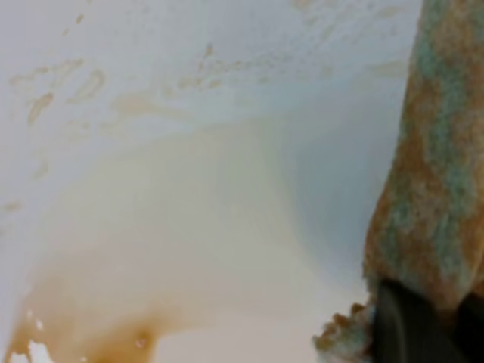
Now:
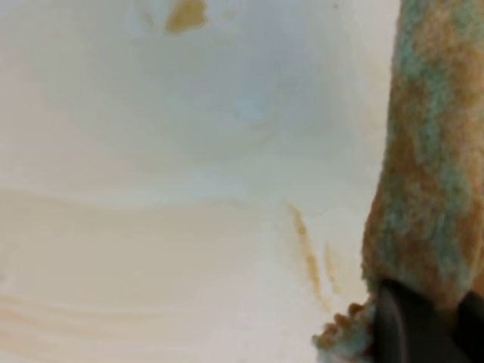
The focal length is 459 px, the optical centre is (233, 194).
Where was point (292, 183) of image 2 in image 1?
out of view
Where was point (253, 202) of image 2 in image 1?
out of view
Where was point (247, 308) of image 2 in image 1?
out of view
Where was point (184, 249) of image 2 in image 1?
out of view
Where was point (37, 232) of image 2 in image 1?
out of view
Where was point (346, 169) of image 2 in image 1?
out of view
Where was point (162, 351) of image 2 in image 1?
out of view
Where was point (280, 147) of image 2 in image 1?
out of view
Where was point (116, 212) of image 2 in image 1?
out of view
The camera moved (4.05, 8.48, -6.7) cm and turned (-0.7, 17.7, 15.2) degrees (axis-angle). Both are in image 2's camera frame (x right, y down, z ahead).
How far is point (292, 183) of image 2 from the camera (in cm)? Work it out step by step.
In image 1: out of view, so can't triangulate
Depth by eye ≈ 21.6 cm
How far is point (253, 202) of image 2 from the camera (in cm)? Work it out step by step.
In image 1: out of view, so can't triangulate
Depth by eye ≈ 21.7 cm
